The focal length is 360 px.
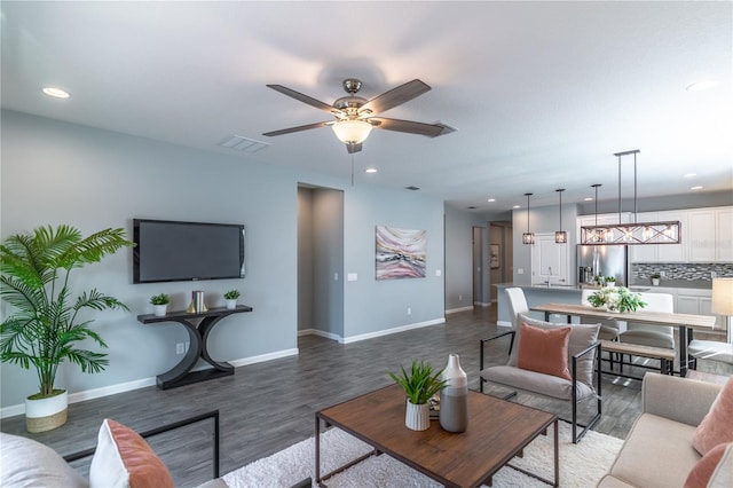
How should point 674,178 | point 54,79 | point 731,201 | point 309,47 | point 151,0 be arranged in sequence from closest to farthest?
point 151,0 < point 309,47 < point 54,79 < point 674,178 < point 731,201

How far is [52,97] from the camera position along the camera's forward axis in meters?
2.95

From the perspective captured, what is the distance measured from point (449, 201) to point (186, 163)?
18.1ft

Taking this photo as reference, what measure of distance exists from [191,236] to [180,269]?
1.31 ft

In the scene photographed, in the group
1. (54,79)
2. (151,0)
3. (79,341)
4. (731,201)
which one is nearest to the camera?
(151,0)

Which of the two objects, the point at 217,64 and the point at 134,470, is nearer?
the point at 134,470

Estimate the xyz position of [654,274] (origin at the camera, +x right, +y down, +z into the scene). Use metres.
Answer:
(6.19, 0.65, 7.74)

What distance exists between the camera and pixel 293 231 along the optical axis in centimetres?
523

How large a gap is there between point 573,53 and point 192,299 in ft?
13.7

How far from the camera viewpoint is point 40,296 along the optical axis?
3.22 metres

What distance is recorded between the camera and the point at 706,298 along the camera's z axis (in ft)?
22.3

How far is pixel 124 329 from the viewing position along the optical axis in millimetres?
3793

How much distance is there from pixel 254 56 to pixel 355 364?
380 cm

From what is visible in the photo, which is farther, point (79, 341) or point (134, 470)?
point (79, 341)

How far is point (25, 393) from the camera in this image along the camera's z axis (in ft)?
10.8

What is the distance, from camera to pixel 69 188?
3529 millimetres

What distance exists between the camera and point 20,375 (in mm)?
3270

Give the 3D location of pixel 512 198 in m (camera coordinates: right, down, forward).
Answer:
(3.10, -0.96, 7.65)

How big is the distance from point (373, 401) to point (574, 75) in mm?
2629

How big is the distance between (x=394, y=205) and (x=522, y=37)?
15.8ft

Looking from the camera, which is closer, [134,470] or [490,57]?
[134,470]

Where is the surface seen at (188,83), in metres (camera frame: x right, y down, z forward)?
(-1.31, -1.19, 2.66)

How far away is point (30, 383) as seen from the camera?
332 centimetres
